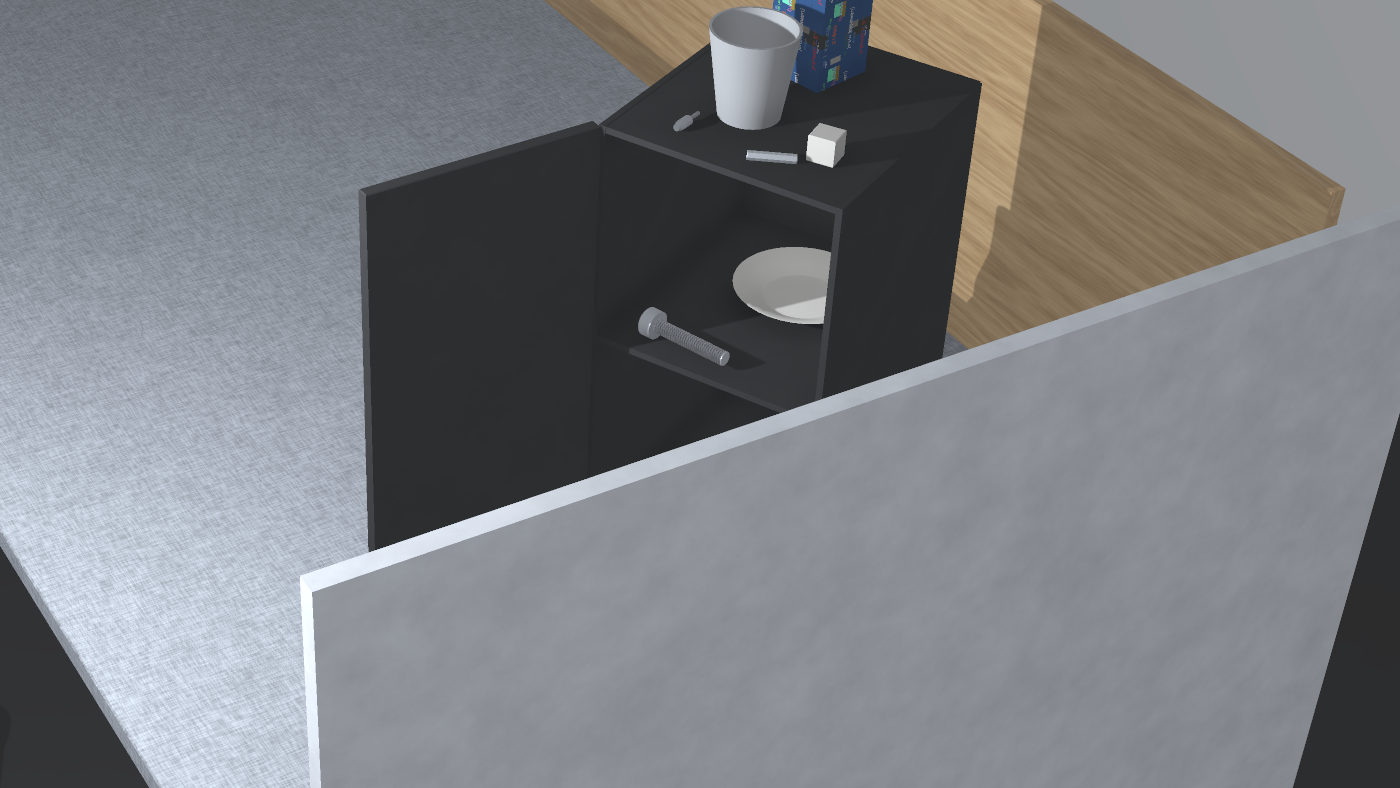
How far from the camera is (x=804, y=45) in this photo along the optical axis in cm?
237.4

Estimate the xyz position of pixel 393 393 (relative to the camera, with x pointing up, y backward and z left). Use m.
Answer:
(0.000, -2.328, 0.298)

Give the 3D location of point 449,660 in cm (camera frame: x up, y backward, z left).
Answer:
(-19.8, -177.6, 18.6)

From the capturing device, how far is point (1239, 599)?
2365 millimetres

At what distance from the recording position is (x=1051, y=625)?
7.224 feet

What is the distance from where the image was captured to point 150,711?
232.6 centimetres

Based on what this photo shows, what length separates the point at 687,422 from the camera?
2.739m

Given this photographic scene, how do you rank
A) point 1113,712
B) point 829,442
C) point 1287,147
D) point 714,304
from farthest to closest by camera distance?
1. point 1287,147
2. point 714,304
3. point 1113,712
4. point 829,442

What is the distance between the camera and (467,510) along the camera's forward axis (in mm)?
2475

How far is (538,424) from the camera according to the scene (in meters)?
2.472

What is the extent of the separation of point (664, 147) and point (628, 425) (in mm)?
416

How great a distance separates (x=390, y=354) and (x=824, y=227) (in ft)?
1.837

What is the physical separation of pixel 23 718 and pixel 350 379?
114.2 cm

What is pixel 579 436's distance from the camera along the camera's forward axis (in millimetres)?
2519

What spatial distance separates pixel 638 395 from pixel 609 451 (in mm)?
70

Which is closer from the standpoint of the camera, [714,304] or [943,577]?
[943,577]

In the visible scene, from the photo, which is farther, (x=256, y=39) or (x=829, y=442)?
(x=256, y=39)
